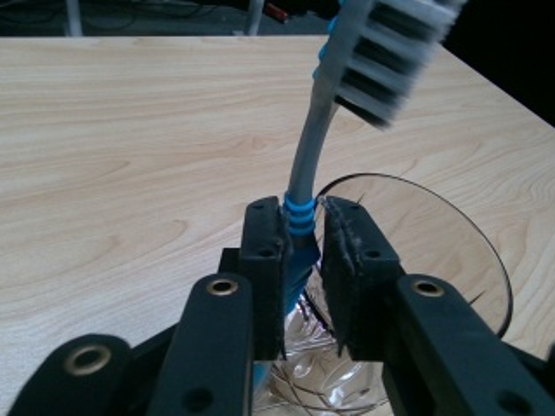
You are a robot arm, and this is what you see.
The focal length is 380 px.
What's the distance between the surface at [177, 207] and the surface at [11, 23]? Answer: Best guess: 66.9 inches.
I want to know how far the surface at [205, 250] is from the camera. Answer: Estimated at 9.1 inches.
What is the depth separation between the surface at [463, 208] and the surface at [11, 23], the farther of the two? Answer: Depth difference is 43.4 inches.
how far between the surface at [56, 179] and the surface at [205, 250] Answer: roughly 4.2 inches
Which is closer to the camera if you compare the surface at [380, 335] and the surface at [56, 179]? Answer: The surface at [380, 335] is in front.
Which is nearest the camera out of the surface at [177, 207] and the surface at [30, 65]? Answer: It's the surface at [177, 207].
distance from the surface at [380, 335] to the surface at [463, 208]? Answer: Roughly 11.3 inches.
